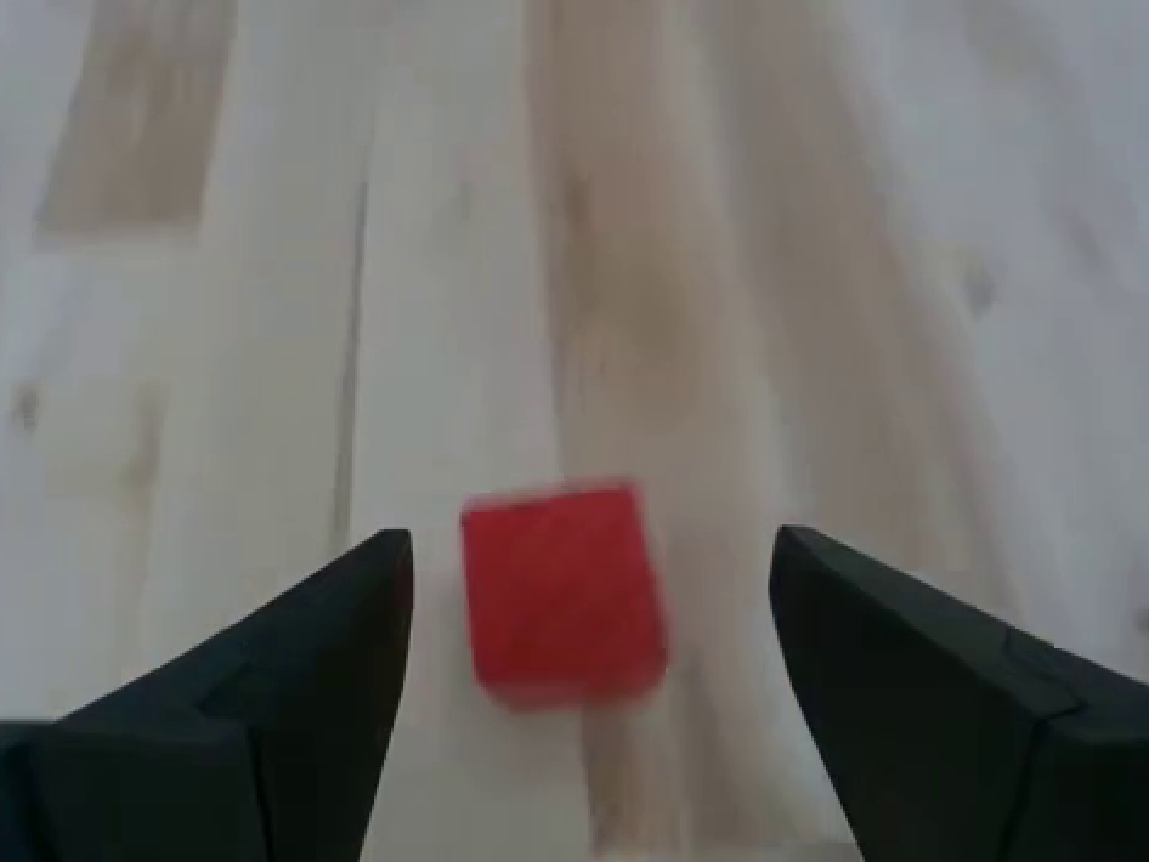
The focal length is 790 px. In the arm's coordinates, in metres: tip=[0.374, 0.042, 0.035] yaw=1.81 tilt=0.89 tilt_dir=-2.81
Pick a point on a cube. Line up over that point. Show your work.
Cube: pixel (562, 593)
Spot straight below the gripper: (598, 589)
Offset right in the image: about -0.005 m
Offset up in the image: about 0.000 m
Image right, in the arm's axes = (cos(yaw), sin(yaw)) = (cos(1.81), sin(1.81)) = (-0.237, 0.972)
Image up, in the arm's axes = (-sin(yaw), cos(yaw)) = (-0.972, -0.237)
Move = offset right * image right + offset up * image up = -0.005 * (-0.237, 0.972) + 0.000 * (-0.972, -0.237) = (0.001, -0.005) m
Goal = tip + move = (0.374, 0.042) + (0.001, -0.005) = (0.375, 0.037) m
Distance to move = sqrt(0.001^2 + (-0.005)^2) = 0.005 m
Already lined up (within 0.02 m)? 0.005 < 0.02, so yes
